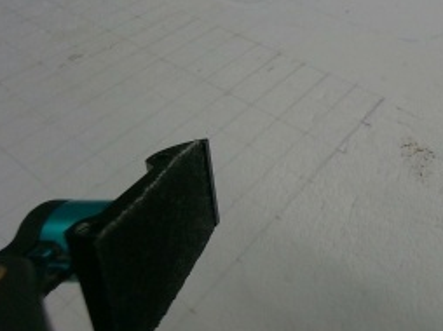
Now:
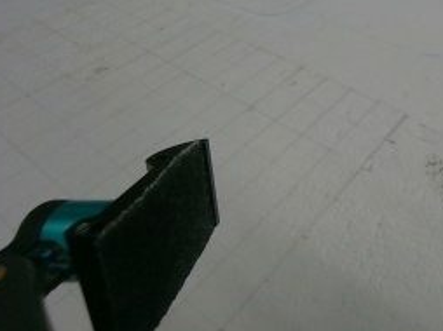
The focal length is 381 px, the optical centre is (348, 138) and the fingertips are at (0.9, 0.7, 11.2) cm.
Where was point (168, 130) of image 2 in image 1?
[143, 116]
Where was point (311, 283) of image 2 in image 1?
[283, 262]
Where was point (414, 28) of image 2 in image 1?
[393, 14]
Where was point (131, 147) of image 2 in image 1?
[105, 133]
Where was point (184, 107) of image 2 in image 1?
[159, 93]
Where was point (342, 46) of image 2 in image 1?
[321, 32]
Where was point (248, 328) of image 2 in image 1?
[219, 307]
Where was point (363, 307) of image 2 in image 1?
[335, 284]
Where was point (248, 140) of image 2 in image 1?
[223, 124]
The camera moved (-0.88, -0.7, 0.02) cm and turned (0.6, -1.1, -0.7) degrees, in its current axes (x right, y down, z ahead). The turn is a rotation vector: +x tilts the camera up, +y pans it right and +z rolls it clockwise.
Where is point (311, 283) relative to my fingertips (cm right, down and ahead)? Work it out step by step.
In image 1: (283, 262)
Lens distortion: small
With the camera's turn undone = (283, 262) rotated by (-0.6, 1.1, 0.7) degrees = (289, 265)
Parallax in x = 289 − 311 = -22 px
Pixels from centre = 289 − 348 = -59 px
Depth = (focal length × move right − pixels from centre × move ahead) / parallax = (381 × (-0.88) − (-59) × 0.02) / (-22) = (-335.28 − (-1.18)) / (-22) = -334.1 / (-22) = 15.2 cm
Right of the camera = (x − centre x) × depth / focal length = (311 − 348) × 15.2 / 381 = -1.5 cm
Down from the camera = (y − centre y) × depth / focal length = (283 − 138) × 15.2 / 381 = 5.8 cm
From the fingertips = (right, down, depth) − fingertips = (-1.5, 5.8, 15.2) − (0.9, 0.7, 11.2) = (-2.4, 5.1, 4.0) cm
Would closing now pinch that exact spot? no
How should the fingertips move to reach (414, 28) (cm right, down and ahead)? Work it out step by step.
In image 1: (393, 14)
Lens distortion: small
With the camera's turn undone = (393, 14) rotated by (-0.6, 1.1, 0.7) degrees = (402, 19)
Parallax in x = 402 − 414 = -12 px
Pixels from centre = 402 − 348 = 54 px
Depth = (focal length × move right − pixels from centre × move ahead) / parallax = (381 × (-0.88) − 54 × 0.02) / (-12) = (-335.28 − 1.08) / (-12) = -336.36 / (-12) = 28.0 cm
Right of the camera = (x − centre x) × depth / focal length = (414 − 348) × 28.0 / 381 = 4.9 cm
Down from the camera = (y − centre y) × depth / focal length = (28 − 138) × 28.0 / 381 = -8.1 cm
From the fingertips = (right, down, depth) − fingertips = (4.9, -8.1, 28.0) − (0.9, 0.7, 11.2) = (4.0, -8.8, 16.8) cm
Would closing now pinch that exact spot? no
